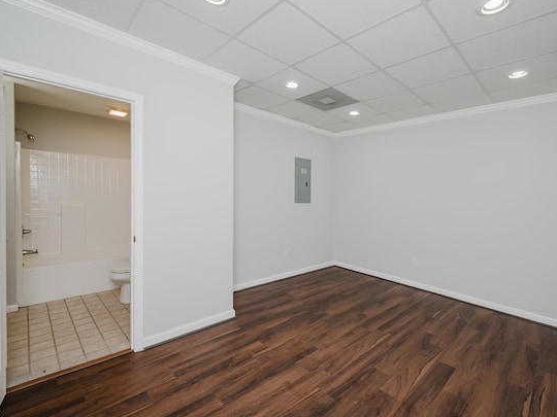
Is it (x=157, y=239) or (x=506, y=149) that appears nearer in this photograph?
(x=157, y=239)

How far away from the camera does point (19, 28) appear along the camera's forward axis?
6.23 ft

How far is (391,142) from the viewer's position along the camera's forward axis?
171 inches

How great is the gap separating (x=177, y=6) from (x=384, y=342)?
3.23 m

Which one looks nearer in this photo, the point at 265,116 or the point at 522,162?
the point at 522,162

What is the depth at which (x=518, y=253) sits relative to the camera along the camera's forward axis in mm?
3106

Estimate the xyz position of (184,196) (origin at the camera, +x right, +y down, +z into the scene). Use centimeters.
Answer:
(-89, -12, 263)

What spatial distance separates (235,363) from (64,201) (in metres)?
3.24

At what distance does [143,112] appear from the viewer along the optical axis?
2388 mm

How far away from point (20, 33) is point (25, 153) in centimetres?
221

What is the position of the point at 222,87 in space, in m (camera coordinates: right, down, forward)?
(-0.57, -1.27, 2.85)

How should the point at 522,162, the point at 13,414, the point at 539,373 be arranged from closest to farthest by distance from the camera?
the point at 13,414
the point at 539,373
the point at 522,162

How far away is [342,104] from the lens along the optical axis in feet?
11.6

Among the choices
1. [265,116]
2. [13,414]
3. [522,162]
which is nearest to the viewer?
[13,414]

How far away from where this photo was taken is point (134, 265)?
241cm

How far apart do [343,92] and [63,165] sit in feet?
12.3

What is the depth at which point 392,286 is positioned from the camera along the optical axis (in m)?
4.11

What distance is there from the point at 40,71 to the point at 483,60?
11.3 feet

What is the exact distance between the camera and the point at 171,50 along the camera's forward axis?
8.08 feet

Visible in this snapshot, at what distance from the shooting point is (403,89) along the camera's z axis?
9.71 ft

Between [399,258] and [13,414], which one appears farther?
[399,258]

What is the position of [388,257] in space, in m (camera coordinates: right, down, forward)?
(1.85, 0.83, 4.42)

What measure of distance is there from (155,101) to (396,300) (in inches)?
144
